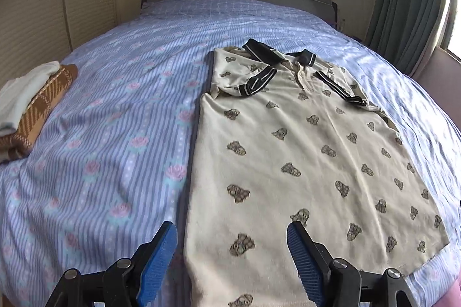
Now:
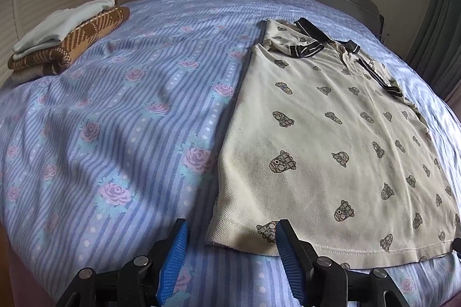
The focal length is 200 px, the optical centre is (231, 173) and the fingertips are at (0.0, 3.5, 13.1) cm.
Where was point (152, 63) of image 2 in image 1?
[105, 147]
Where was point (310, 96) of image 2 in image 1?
[265, 150]
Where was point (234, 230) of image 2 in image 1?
out of view
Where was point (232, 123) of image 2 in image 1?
[189, 218]
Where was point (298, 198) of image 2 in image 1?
[261, 270]
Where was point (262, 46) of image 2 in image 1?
[210, 96]
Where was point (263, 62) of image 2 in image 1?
[212, 120]
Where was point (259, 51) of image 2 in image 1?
[206, 105]
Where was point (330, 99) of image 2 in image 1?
[287, 145]
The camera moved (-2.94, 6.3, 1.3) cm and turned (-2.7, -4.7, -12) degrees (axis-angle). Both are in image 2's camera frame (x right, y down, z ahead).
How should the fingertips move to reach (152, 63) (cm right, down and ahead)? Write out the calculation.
In image 1: (105, 147)
Lens distortion: too large to triangulate
Estimated depth ≈ 20.2 cm
Right of the camera ≈ -9.6 cm
Down from the camera ≈ -13.4 cm
Offset = (right, down, depth) - fingertips = (-9.6, -13.4, 20.2) - (0.0, 3.5, 13.1) = (-9.6, -16.9, 7.1) cm
Between the fingers? no
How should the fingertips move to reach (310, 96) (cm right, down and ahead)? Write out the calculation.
In image 1: (265, 150)
Lens distortion: too large to triangulate
Estimated depth ≈ 20.6 cm
Right of the camera ≈ 9.2 cm
Down from the camera ≈ -8.9 cm
Offset = (right, down, depth) - fingertips = (9.2, -8.9, 20.6) - (0.0, 3.5, 13.1) = (9.2, -12.4, 7.5) cm
Between the fingers? no
